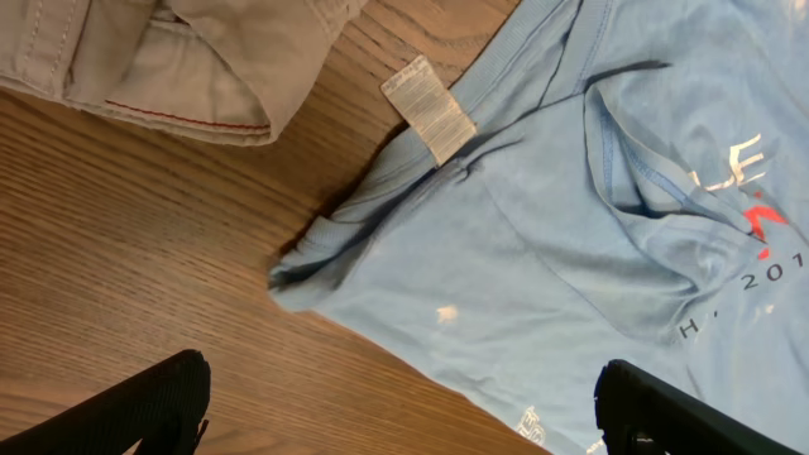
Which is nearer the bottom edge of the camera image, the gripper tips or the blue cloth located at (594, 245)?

the gripper tips

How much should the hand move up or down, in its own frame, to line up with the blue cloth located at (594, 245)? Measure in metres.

0.047 metres down

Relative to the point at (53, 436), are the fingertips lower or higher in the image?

higher

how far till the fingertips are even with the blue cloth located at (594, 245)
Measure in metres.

0.150 metres

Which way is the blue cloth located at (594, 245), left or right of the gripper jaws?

right

